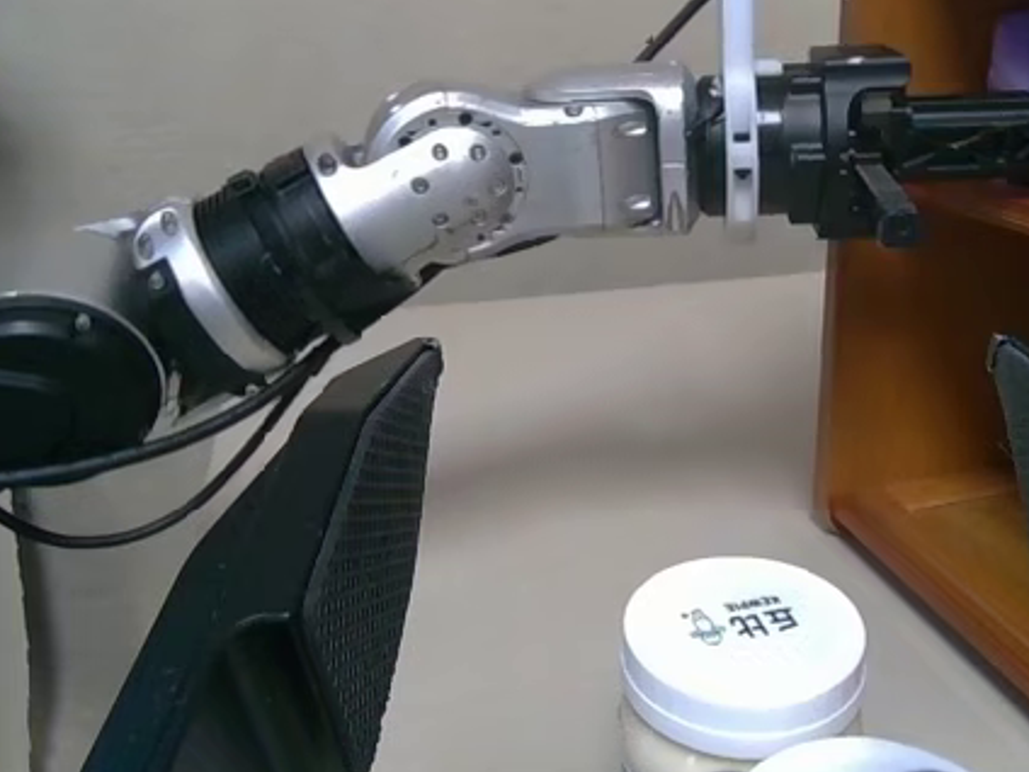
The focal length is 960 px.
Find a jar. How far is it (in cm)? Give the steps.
Pixel: (741, 649)
Endpoints: (622, 674), (862, 674)
Size in pixels = 862 - 622 = 240 px
Physical size ≈ 5.7 cm
Depth = focal length * physical size / size in pixels = 960 * 5.7 / 240 = 22.8 cm
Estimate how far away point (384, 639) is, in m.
0.086
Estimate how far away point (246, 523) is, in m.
0.075
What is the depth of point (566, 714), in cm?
32.9
